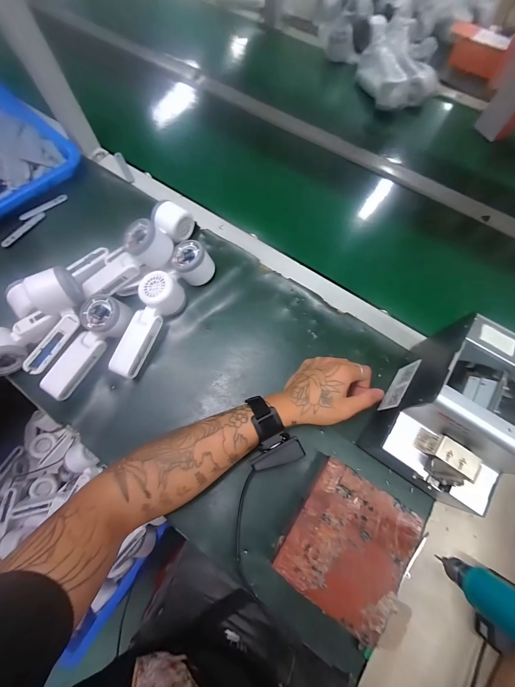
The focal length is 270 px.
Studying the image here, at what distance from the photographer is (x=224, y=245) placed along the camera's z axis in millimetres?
492

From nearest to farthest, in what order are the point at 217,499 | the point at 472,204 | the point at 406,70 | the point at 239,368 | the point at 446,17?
the point at 217,499
the point at 239,368
the point at 472,204
the point at 406,70
the point at 446,17

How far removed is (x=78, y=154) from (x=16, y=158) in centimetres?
11.4

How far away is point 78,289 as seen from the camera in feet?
1.375

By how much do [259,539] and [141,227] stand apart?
18.48 inches

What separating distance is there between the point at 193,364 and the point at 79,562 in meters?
0.254

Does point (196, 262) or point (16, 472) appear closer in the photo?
point (196, 262)

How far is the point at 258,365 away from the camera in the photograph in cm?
43.2

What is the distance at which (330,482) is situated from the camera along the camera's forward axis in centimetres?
33.7

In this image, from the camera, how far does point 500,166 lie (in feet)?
2.162

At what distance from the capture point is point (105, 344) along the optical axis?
417mm

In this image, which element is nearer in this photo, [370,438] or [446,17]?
[370,438]

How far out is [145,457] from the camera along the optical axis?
317 millimetres

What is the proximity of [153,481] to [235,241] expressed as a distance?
0.402 meters

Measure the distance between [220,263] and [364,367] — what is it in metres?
0.294

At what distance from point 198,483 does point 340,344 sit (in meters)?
0.286

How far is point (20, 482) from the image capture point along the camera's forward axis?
2.046ft

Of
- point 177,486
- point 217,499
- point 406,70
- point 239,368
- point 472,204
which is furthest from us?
point 406,70

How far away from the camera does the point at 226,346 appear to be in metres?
0.438

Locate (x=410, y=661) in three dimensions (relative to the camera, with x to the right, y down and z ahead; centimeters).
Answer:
(17.4, 36.3, 31.0)

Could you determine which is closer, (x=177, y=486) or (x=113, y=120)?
(x=177, y=486)

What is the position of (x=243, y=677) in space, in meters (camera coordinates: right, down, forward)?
(-0.019, 0.457, 0.371)

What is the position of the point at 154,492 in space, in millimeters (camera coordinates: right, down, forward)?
(-116, 168, 305)
